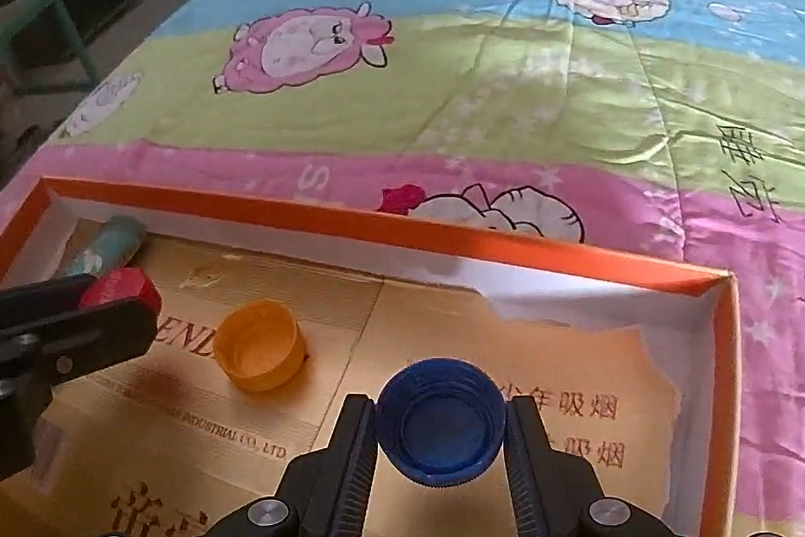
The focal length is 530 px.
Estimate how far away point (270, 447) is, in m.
0.152
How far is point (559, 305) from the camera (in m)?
0.167
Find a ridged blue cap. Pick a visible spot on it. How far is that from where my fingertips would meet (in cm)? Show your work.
Where the fingertips would meet: pixel (448, 419), depth ~ 12.9 cm
Ridged blue cap: pixel (442, 435), depth ~ 12.0 cm
Forward = object depth - fingertip depth = 12.0 - 12.9 = -0.9 cm
Right of the fingertips ~ -0.2 cm
Down from the fingertips ~ 0.1 cm
Straight-line distance = sqrt(forward**2 + right**2 + down**2) = sqrt((-0.9)**2 + (-0.2)**2 + 0.1**2) = 0.9 cm
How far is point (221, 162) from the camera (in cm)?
24.4
